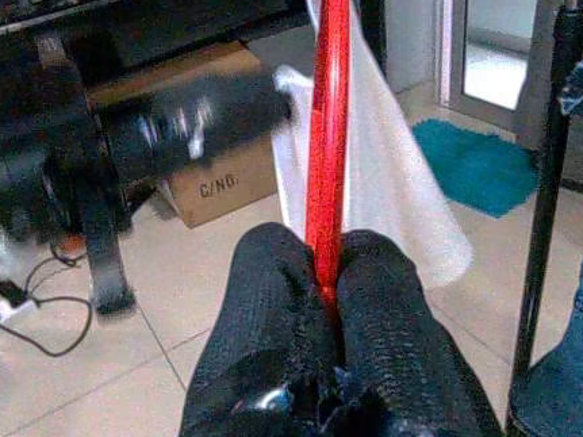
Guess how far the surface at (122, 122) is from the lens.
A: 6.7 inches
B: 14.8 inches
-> A
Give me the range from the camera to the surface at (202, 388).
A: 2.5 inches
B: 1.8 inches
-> A
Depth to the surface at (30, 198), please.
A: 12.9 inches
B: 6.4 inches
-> B
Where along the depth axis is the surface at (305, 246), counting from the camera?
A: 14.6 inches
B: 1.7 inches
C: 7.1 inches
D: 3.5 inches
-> D
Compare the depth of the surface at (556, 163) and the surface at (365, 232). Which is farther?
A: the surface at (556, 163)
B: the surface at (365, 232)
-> A
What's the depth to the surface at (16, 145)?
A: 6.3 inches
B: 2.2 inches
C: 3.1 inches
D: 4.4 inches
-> A
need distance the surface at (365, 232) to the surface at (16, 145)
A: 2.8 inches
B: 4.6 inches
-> B
